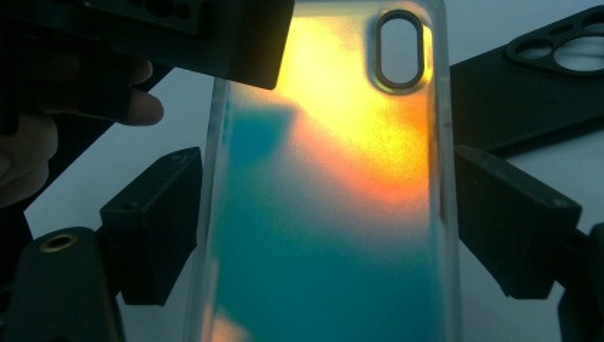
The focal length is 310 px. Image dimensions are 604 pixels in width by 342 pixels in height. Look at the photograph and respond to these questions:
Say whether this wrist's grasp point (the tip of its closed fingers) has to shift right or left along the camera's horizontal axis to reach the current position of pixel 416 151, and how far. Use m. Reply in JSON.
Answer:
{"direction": "right", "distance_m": 0.023}

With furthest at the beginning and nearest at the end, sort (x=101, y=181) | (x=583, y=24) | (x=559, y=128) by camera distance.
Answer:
1. (x=101, y=181)
2. (x=583, y=24)
3. (x=559, y=128)

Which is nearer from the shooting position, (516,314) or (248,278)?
(248,278)

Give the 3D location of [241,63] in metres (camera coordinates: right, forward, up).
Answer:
(-0.014, 0.074, 0.026)

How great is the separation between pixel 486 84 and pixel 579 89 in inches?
1.66

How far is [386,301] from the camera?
0.255 ft

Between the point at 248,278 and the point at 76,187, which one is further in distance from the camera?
the point at 76,187

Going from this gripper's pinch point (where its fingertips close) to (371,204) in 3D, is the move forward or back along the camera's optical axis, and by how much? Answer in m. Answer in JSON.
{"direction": "back", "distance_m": 0.029}

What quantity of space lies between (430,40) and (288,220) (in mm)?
65

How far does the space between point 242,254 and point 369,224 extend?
3.4 centimetres

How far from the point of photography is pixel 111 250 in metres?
0.065

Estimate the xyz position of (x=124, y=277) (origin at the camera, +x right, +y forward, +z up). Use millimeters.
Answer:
(-39, 68, -24)

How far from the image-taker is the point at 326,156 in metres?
0.087

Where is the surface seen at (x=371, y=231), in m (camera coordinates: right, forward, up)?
(0.018, 0.082, -0.016)

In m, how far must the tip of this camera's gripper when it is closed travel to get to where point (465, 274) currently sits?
0.083

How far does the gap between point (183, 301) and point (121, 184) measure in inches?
6.49

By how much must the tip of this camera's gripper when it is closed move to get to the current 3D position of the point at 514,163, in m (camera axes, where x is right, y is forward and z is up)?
(0.102, 0.048, 0.010)

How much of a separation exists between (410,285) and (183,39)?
0.082 meters

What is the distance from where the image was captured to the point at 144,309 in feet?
0.677

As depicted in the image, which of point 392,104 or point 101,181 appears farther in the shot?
point 101,181

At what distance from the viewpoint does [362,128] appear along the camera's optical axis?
8.9 cm

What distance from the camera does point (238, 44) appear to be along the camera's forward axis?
72 mm

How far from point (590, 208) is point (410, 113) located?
0.367 feet

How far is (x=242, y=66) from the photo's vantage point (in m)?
0.074

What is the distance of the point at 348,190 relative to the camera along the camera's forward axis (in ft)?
0.277

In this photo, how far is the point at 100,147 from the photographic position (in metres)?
0.365

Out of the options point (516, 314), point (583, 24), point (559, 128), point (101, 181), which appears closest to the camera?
point (516, 314)
